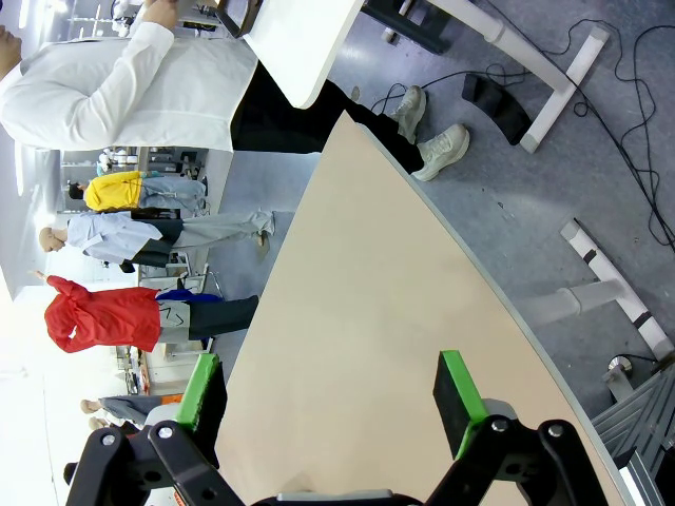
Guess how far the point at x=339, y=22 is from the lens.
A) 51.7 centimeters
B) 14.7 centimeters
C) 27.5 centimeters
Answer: A
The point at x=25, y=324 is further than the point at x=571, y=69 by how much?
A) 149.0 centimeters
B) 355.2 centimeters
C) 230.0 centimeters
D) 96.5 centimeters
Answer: B
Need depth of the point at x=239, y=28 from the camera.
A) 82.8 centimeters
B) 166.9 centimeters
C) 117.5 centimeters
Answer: A
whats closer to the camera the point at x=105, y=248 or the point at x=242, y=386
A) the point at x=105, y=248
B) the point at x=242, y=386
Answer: B
